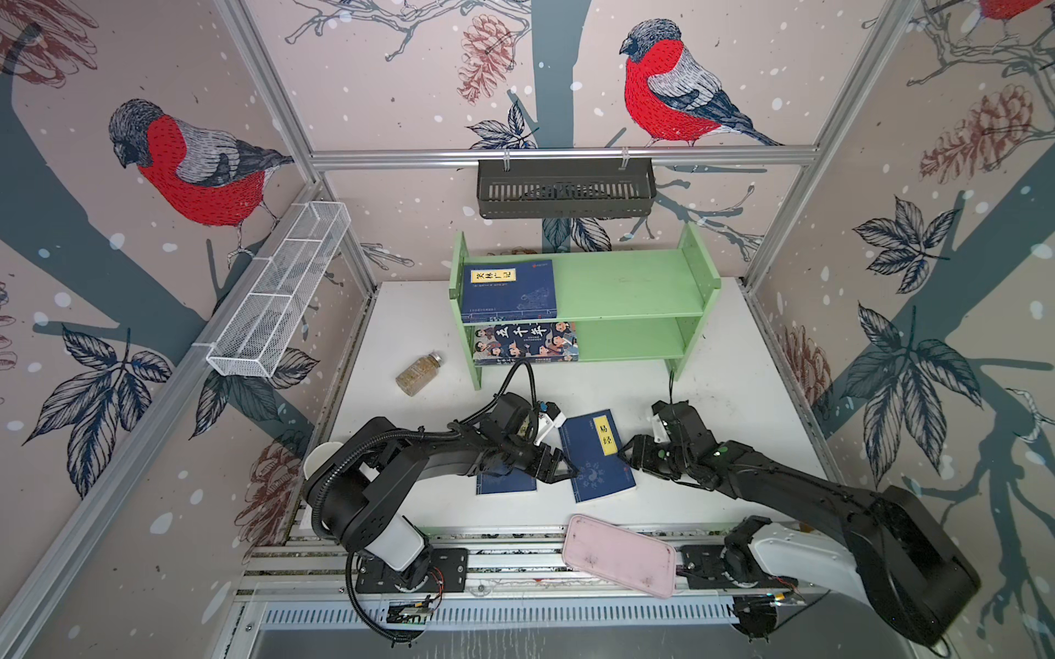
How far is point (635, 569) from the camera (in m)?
0.72
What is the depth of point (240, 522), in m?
0.74
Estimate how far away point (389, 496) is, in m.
0.45
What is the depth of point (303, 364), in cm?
95.2
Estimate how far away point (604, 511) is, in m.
0.82
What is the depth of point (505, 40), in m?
0.80
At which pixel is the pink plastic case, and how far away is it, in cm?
(637, 559), 73.3 cm
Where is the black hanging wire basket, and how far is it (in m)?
(509, 188), 0.953 m
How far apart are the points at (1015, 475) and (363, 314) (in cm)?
139.4
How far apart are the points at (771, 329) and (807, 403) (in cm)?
24.2
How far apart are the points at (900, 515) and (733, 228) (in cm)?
83.2
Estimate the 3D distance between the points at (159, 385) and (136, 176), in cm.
30.4
